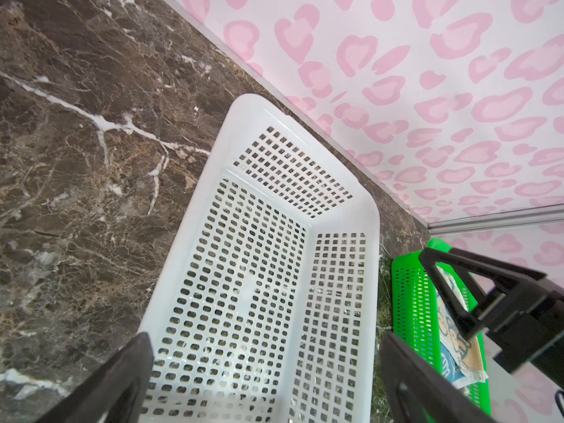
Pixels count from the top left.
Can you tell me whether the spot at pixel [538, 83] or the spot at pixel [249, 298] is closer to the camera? spot at pixel [249, 298]
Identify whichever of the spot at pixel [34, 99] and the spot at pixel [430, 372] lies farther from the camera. spot at pixel [34, 99]
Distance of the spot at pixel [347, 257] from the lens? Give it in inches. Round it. 14
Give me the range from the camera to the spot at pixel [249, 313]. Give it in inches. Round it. 12
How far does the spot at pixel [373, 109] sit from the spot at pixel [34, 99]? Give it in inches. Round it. 19
